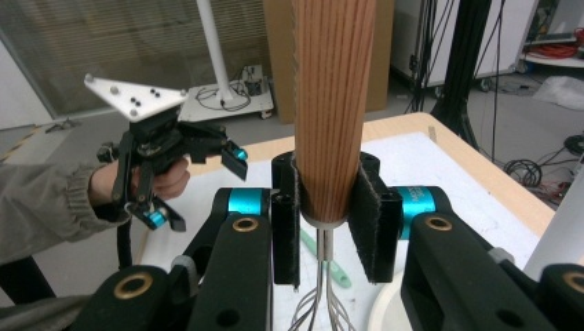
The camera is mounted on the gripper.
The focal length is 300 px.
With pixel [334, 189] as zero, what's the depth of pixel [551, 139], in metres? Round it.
The camera's distance to pixel [551, 139] is greater than its distance to pixel [334, 189] by 1.5 m.
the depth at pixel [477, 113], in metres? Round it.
The camera sees pixel [477, 113] at a depth of 1.9 m.
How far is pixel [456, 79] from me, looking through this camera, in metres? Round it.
Seen from the camera, pixel [456, 79] lies at a depth of 1.2 m.
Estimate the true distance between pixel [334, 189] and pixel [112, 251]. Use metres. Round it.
As the crow flies, pixel [334, 189] to pixel [112, 251] is 1.5 m.
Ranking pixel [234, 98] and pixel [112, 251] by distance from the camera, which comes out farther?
Of the two, pixel [234, 98] and pixel [112, 251], the farther is pixel [234, 98].
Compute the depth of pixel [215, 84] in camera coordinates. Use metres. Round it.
Pixel [215, 84] is at a depth of 2.5 m.
